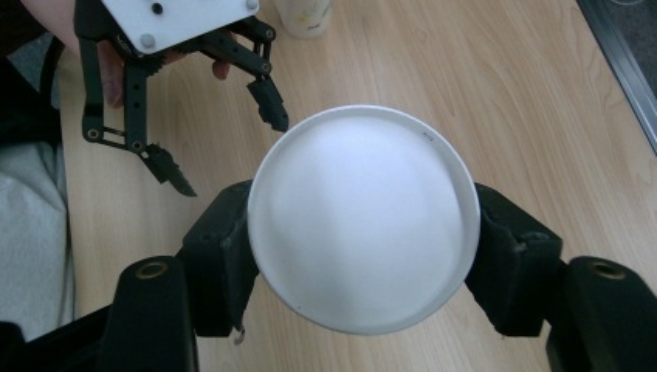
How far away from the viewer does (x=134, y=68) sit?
19.2 cm

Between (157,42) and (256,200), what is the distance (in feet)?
0.36

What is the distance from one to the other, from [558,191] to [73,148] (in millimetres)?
503

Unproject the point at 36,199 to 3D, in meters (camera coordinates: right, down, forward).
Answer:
(-0.281, 0.013, 0.323)

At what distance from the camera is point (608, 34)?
38.3 centimetres

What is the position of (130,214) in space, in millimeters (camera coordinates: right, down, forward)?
(-196, 29, 334)

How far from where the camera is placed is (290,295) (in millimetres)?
77

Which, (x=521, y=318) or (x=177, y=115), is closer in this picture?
(x=521, y=318)

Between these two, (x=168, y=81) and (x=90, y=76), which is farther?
(x=168, y=81)

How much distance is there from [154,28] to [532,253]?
160 millimetres

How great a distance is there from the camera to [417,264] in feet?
0.25

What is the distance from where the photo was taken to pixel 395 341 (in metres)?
0.31

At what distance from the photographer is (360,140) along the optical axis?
0.08 m

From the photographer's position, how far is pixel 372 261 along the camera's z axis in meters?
0.08

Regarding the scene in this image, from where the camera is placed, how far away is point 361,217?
3.11 inches

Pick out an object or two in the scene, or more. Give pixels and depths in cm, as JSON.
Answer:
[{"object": "held cup", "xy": [363, 219], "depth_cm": 7.9}]

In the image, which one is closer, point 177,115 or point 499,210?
point 499,210

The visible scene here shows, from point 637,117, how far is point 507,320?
0.43 m
